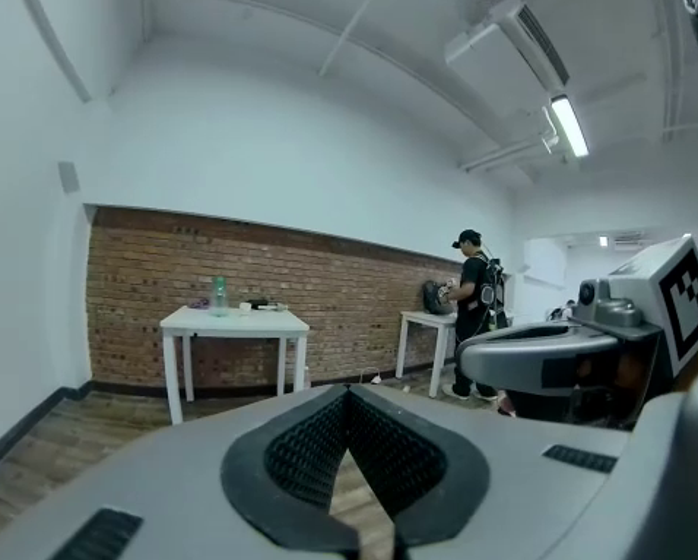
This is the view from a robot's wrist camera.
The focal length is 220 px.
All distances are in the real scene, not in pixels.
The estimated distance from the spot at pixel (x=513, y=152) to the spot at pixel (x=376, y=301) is 269 cm.
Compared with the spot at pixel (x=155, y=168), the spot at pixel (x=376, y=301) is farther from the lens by 109 cm.
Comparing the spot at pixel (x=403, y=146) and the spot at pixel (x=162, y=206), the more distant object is the spot at pixel (x=403, y=146).
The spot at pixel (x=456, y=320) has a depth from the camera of 198 cm.
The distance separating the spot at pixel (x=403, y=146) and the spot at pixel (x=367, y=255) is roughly 132 cm.
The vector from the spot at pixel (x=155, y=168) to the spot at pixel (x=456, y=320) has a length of 278 cm.
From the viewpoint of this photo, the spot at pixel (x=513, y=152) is 231 cm away.
